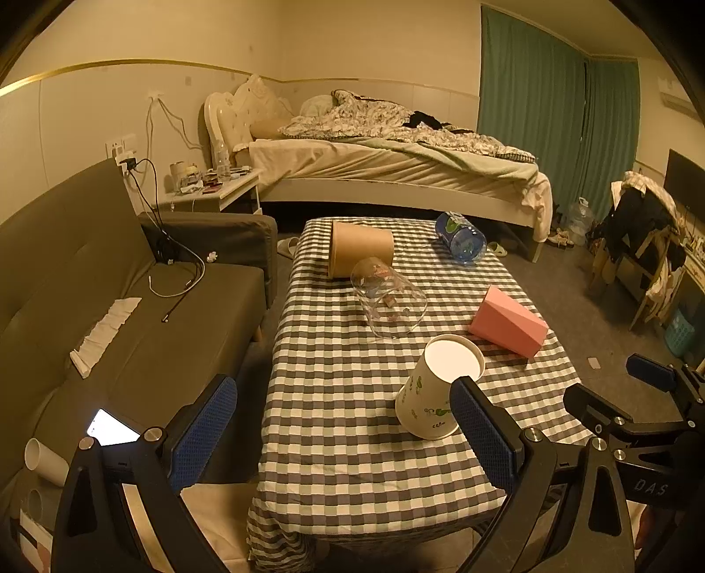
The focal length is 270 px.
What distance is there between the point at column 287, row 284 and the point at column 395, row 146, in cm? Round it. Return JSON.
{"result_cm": 94}
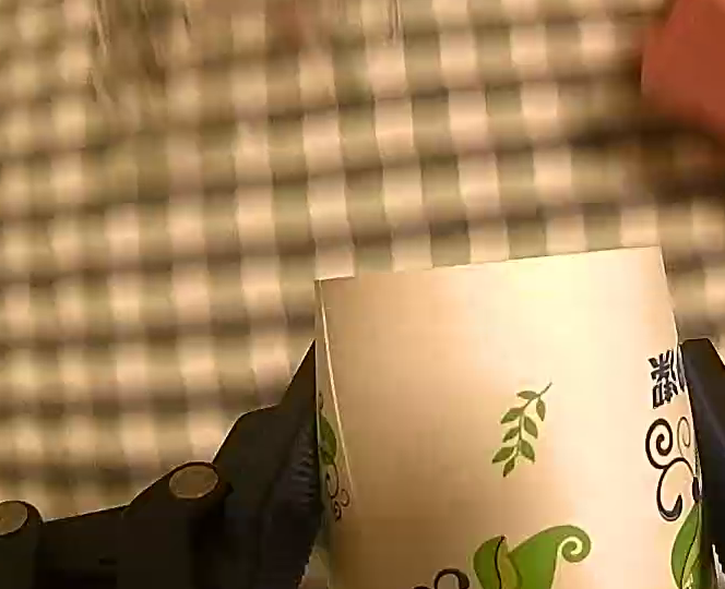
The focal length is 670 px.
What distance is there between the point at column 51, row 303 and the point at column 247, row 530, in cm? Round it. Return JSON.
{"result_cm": 14}
